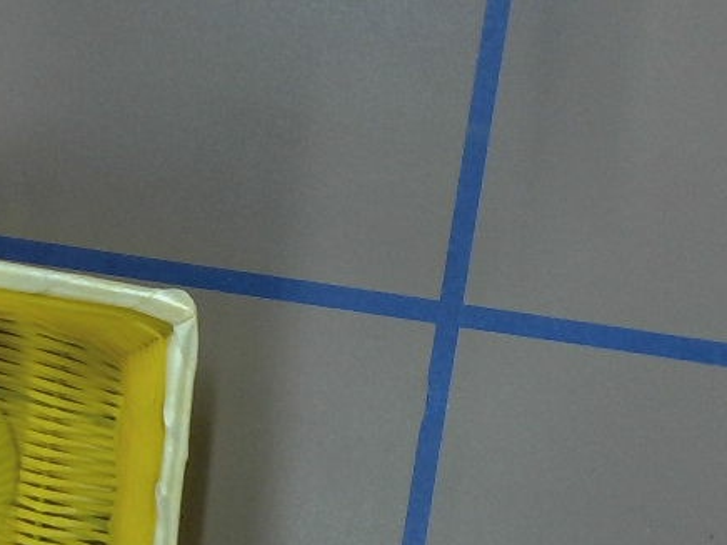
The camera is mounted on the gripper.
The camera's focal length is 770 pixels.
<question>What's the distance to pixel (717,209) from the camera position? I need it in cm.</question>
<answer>About 33.3 cm</answer>
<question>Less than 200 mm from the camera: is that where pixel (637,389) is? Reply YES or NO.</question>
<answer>NO</answer>
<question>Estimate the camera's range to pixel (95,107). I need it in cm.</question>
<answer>About 32.8 cm</answer>
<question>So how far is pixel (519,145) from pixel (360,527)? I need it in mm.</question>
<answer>About 178 mm</answer>
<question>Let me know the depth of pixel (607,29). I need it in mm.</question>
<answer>About 330 mm</answer>
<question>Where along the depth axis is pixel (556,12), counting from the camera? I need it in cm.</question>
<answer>About 32.9 cm</answer>
